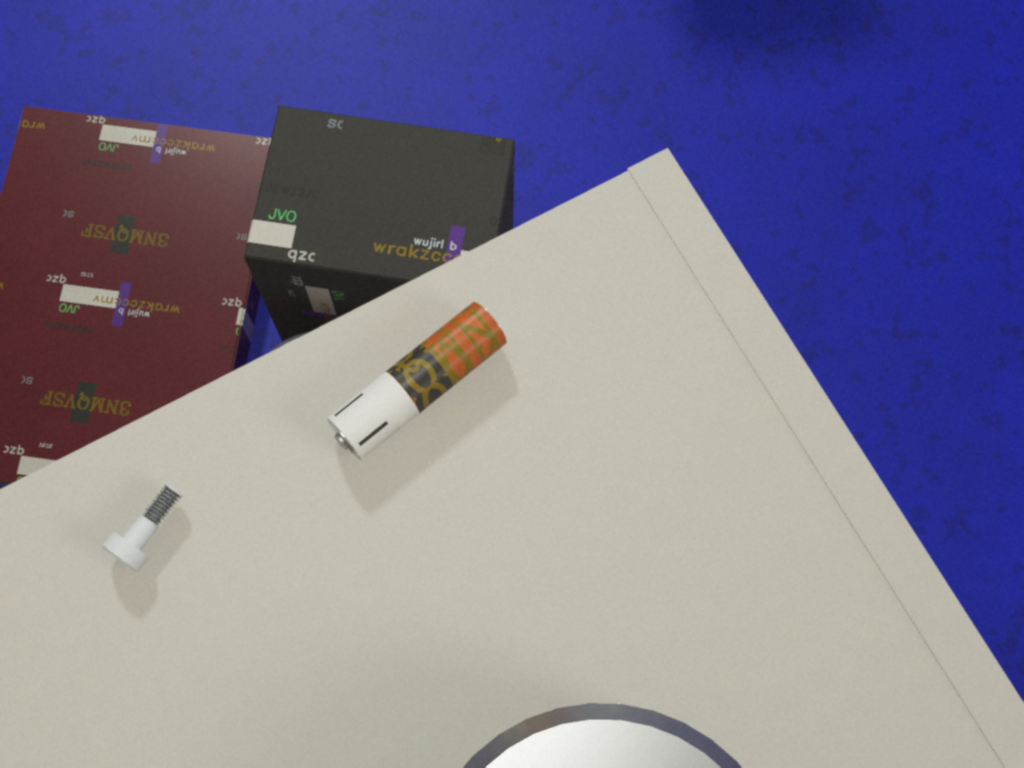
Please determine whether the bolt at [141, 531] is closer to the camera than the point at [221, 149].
Yes.

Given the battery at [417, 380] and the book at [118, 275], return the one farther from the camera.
The book.

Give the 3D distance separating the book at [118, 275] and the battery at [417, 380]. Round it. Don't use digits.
Thirty-seven centimetres.

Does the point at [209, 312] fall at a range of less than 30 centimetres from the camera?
No.

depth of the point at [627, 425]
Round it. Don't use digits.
Thirty-eight centimetres.

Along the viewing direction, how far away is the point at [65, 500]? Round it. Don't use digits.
Thirty-seven centimetres.

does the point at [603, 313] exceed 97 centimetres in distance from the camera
No.

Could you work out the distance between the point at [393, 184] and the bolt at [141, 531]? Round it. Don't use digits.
Twenty-two centimetres.

